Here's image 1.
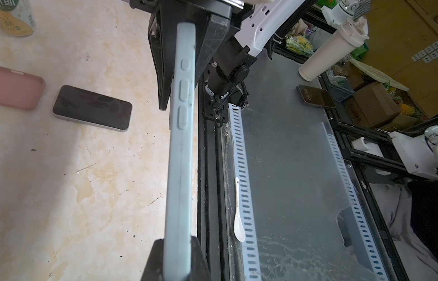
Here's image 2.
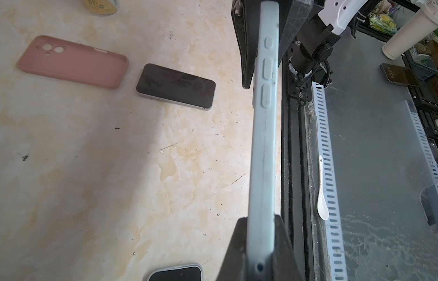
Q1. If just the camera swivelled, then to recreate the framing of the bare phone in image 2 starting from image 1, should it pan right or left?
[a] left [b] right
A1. [a]

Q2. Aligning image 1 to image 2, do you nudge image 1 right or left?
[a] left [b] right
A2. [b]

